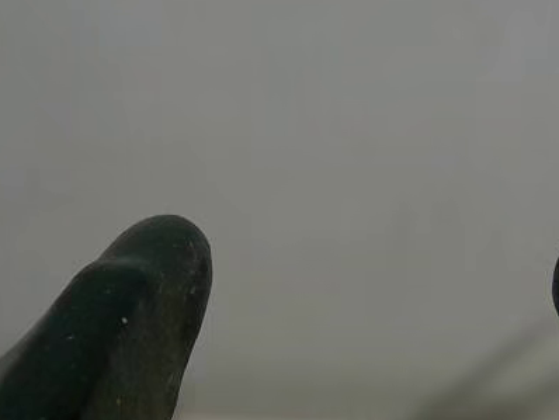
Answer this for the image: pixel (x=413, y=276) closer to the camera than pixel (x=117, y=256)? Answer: no
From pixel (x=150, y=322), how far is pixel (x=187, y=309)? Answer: 0.016 m
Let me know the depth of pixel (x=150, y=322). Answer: 0.075 m
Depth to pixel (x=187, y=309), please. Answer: 0.091 m
